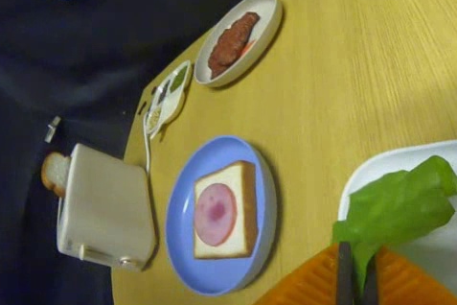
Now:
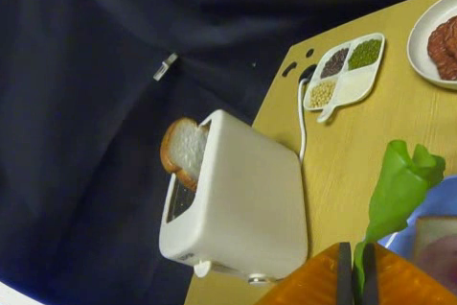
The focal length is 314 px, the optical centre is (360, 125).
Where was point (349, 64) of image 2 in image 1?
[170, 90]
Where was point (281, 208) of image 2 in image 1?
[129, 204]
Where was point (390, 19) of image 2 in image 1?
[197, 46]
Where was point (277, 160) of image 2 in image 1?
[125, 172]
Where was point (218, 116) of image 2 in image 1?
[77, 148]
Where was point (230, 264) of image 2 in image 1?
[101, 248]
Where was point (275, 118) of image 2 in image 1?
[135, 148]
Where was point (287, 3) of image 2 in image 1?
[128, 52]
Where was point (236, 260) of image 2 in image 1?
[105, 244]
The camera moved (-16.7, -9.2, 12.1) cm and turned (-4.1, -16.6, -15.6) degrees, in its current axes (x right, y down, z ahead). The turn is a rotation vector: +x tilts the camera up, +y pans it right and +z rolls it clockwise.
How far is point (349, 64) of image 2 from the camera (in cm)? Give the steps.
Same point in image 1: (170, 90)
Lens distortion: too large to triangulate
Depth by eye ~ 54.1 cm
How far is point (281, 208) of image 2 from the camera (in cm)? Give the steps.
Same point in image 1: (129, 204)
Lens distortion: too large to triangulate
Depth by eye ~ 36.7 cm
